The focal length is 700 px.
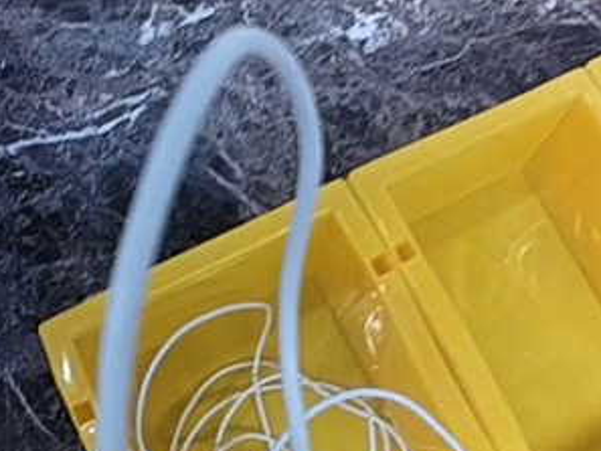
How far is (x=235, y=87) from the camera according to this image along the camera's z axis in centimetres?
34.8

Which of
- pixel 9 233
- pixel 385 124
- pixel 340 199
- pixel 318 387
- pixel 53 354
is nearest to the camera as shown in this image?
pixel 53 354

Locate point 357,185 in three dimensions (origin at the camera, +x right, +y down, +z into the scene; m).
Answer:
(0.020, -0.014, 0.247)

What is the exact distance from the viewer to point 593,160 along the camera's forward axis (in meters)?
0.28

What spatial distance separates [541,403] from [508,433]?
92 millimetres

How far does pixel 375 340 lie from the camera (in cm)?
25.6

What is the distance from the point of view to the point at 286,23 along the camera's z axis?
14.39 inches

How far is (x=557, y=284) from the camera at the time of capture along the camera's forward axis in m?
0.32

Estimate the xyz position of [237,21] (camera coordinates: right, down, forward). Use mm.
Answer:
(-33, -110, 363)

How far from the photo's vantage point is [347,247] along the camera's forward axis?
245 mm

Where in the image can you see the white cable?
(120,401)

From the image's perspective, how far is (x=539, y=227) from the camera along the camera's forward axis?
0.33 m

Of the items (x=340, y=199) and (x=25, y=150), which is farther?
(x=25, y=150)

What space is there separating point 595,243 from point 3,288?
277 mm

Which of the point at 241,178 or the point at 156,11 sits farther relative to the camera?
the point at 156,11

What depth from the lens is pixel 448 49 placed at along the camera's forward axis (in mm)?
367

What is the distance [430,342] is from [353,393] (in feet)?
0.20

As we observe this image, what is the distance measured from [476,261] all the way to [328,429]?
10.5cm
